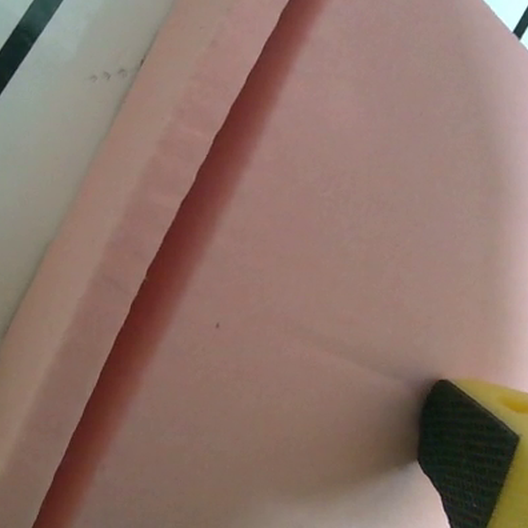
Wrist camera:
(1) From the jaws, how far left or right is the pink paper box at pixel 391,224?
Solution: Right 0.032 meters.
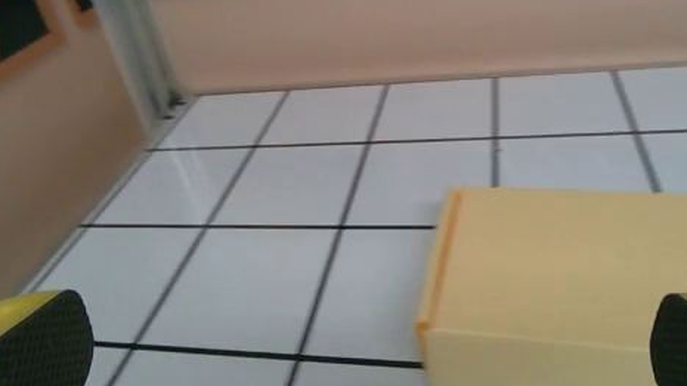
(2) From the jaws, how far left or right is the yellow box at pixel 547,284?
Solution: Right 0.081 meters.
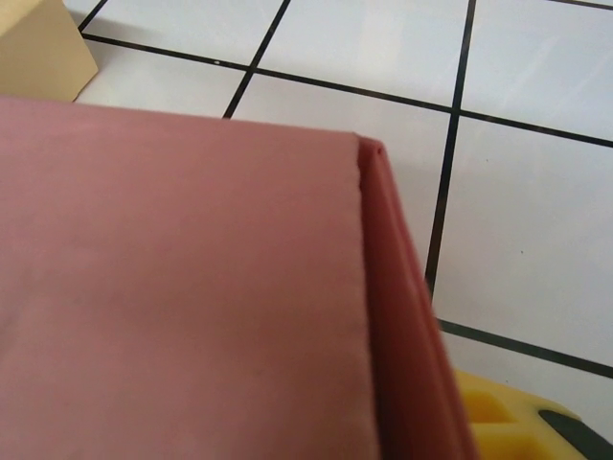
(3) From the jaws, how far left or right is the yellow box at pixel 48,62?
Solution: Left 0.111 meters.
